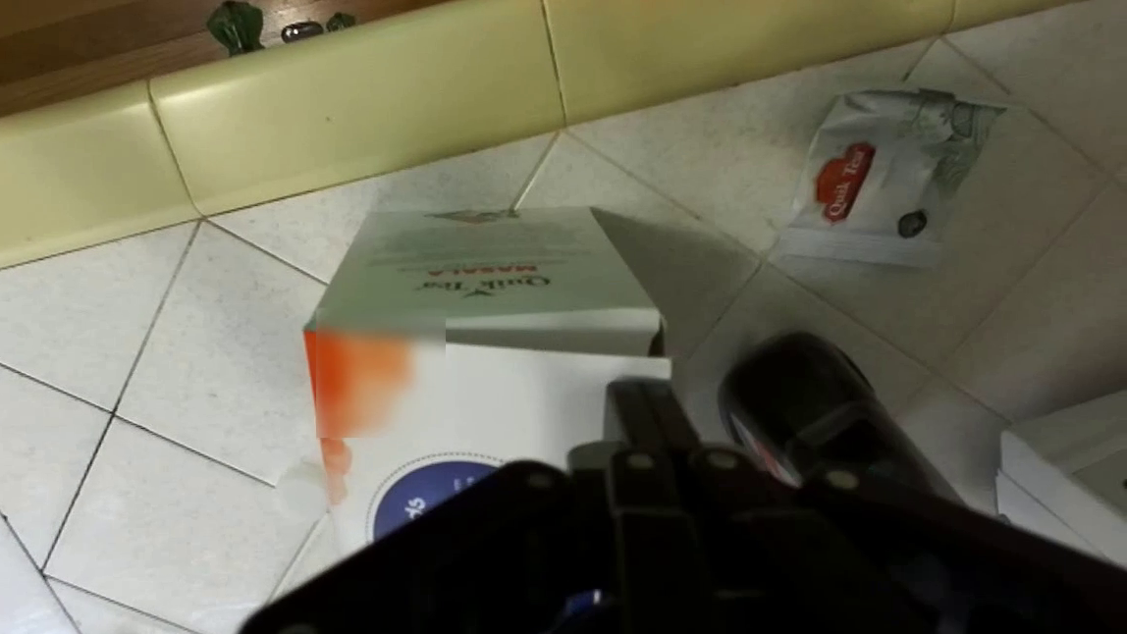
- Taking max over x of the image's centre point and the white box at (1074, 462), which would be picked, the object or the centre?
- the object
- Reading the image line by line, starting at the top like a page of text, which of the dark bottle at (823, 411) or the Quik Tea sachet at (877, 183) comes earlier?
- the Quik Tea sachet
- Should a centred tool travel towards or away from the right side of the frame to grab the white box at (1074, 462)?
- towards
- With the camera held level facing north, which way from centre lies the dark bottle at (823, 411), west or east?
- east
